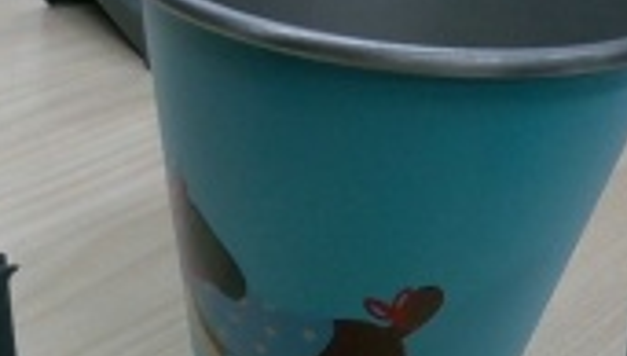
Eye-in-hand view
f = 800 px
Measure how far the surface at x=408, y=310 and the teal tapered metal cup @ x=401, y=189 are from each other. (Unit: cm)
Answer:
Roughly 2.3 centimeters in a straight line.
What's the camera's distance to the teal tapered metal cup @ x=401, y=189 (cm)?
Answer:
That's 10.4 centimeters.
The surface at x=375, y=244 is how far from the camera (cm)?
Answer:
Around 11.0 centimeters.
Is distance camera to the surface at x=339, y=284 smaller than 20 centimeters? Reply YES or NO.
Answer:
YES
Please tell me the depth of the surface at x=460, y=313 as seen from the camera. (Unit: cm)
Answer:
Roughly 12.0 centimeters from the viewpoint.
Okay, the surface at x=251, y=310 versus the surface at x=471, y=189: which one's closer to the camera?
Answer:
the surface at x=471, y=189
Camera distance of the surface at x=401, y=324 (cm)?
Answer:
It's about 12.0 centimeters away.
